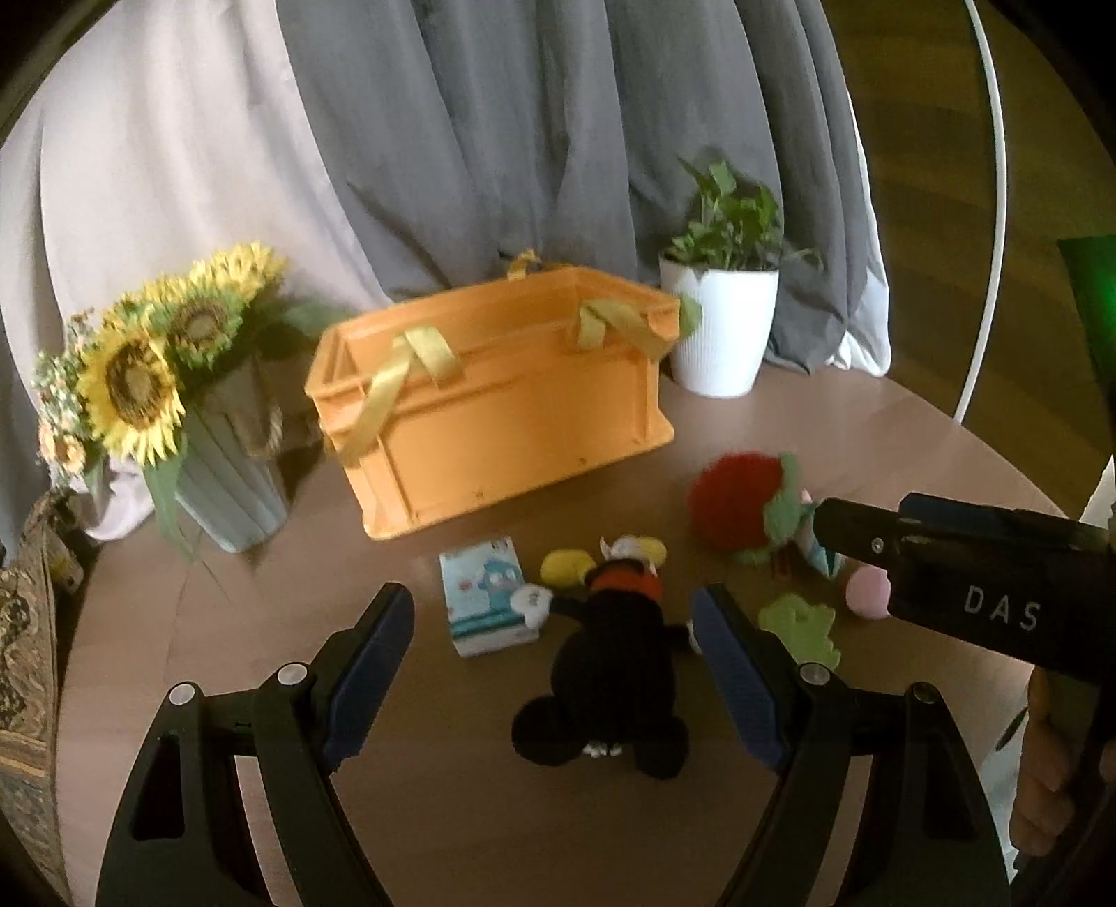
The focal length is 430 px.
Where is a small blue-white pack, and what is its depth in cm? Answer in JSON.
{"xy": [485, 604], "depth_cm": 24.7}
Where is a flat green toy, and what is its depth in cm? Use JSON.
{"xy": [803, 625], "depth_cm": 19.9}
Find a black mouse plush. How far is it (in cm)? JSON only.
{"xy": [611, 670], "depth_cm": 18.6}
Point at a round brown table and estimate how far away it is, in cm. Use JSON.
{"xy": [454, 824], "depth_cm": 16.1}
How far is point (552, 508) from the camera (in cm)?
35.1
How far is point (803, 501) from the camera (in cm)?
29.0
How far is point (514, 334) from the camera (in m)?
0.276
